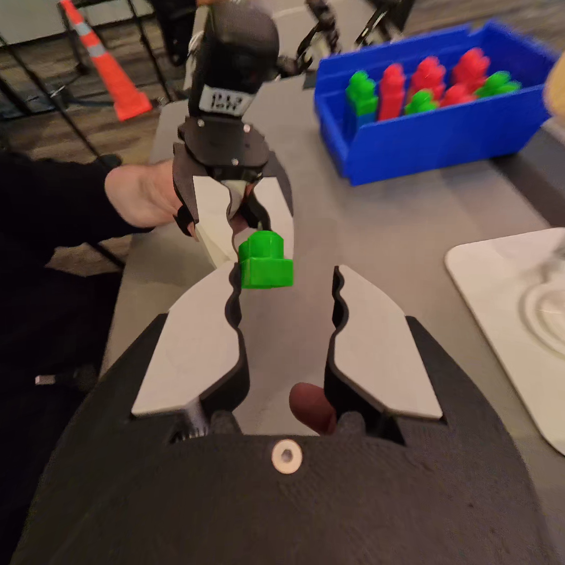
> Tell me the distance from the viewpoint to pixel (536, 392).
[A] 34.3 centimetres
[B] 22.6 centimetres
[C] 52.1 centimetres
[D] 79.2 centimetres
B
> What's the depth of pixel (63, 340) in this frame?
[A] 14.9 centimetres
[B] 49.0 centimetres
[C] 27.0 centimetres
C
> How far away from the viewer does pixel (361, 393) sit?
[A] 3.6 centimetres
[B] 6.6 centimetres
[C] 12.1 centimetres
B
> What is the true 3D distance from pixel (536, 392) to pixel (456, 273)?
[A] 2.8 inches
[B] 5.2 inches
B
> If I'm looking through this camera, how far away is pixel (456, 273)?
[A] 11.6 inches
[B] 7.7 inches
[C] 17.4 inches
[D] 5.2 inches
A
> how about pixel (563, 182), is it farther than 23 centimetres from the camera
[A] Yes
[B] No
A
